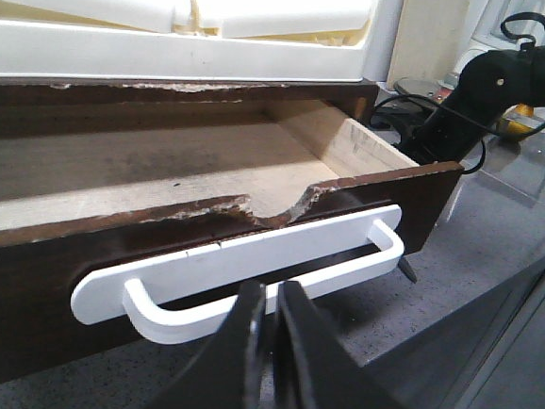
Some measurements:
[request] Would you say the surface at x=276, y=332 sits under 0.08 m away from the camera? Return a boolean.
[reply] False
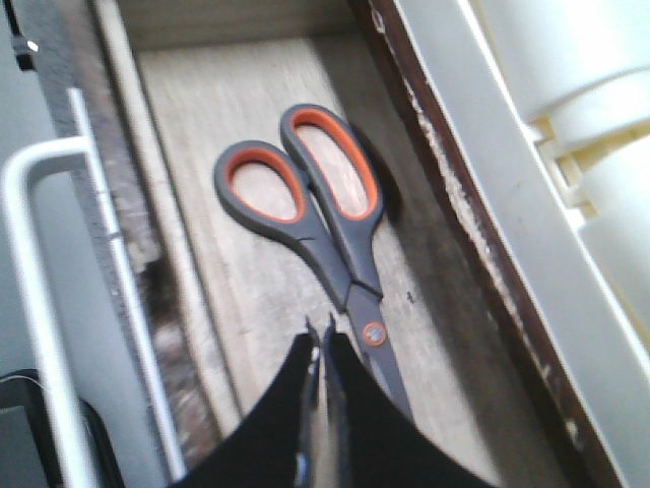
[request] Would you say the surface at x=452, y=68 sits under 0.06 m away from the camera? Return a boolean.
[reply] False
